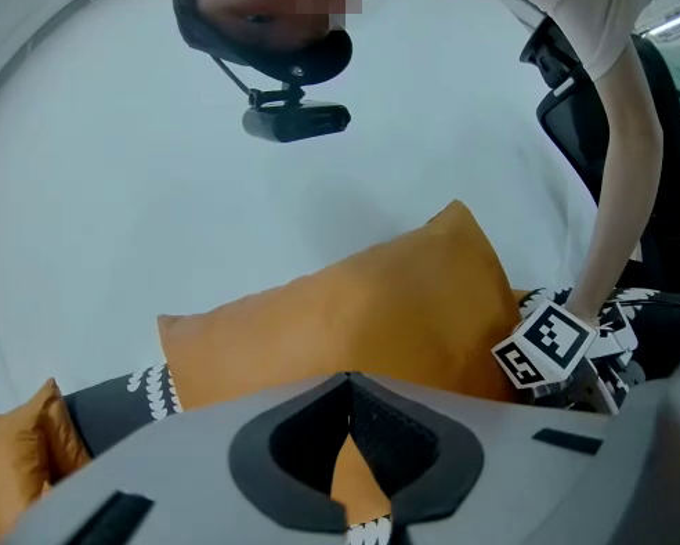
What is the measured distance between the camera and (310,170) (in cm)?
41.4

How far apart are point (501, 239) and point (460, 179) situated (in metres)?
0.21

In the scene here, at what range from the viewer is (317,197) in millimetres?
418

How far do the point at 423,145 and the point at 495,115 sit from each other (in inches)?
14.13

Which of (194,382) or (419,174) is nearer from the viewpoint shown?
(194,382)

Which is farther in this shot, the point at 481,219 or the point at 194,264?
the point at 481,219

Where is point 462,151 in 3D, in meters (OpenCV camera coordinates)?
(0.328, -0.328, 0.463)

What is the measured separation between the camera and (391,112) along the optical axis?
43.3 centimetres

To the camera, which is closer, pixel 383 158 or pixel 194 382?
pixel 194 382

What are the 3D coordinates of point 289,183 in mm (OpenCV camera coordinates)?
(-106, -186, 409)

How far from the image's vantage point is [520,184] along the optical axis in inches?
19.59

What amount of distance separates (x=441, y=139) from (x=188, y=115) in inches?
25.11

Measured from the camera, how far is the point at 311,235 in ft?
1.37

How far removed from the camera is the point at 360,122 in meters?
0.42

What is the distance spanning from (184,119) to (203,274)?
0.38m

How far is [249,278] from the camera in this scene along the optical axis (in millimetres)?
403

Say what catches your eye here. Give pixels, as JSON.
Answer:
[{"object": "smaller orange cushion", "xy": [0, 468]}]

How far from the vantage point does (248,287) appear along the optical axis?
1.322ft
